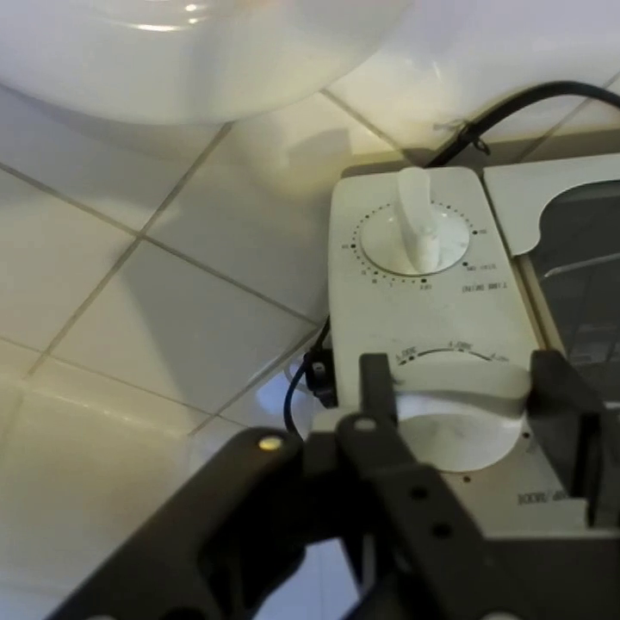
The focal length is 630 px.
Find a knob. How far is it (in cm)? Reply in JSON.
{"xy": [415, 235], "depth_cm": 21.1}
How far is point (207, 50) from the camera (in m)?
0.223
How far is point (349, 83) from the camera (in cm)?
25.5
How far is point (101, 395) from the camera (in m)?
0.397
